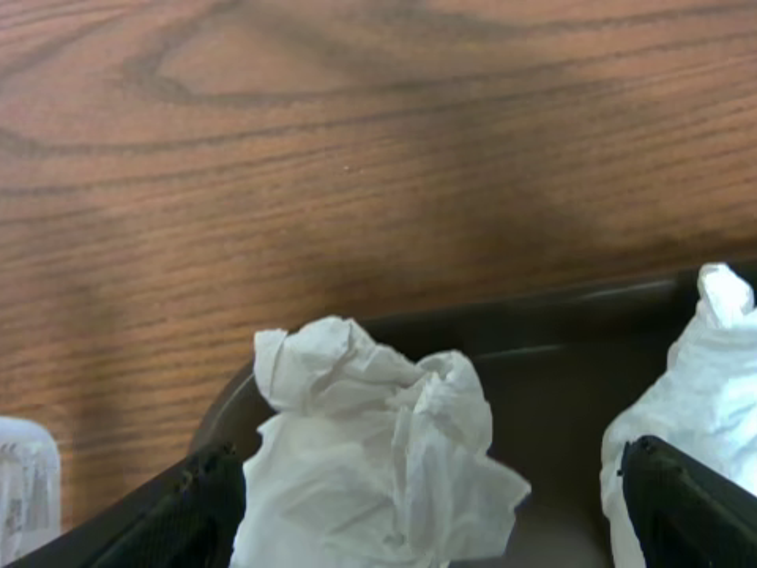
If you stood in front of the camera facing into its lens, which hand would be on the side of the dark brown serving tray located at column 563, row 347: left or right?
Left
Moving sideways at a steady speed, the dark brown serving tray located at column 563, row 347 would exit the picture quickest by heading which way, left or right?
Right
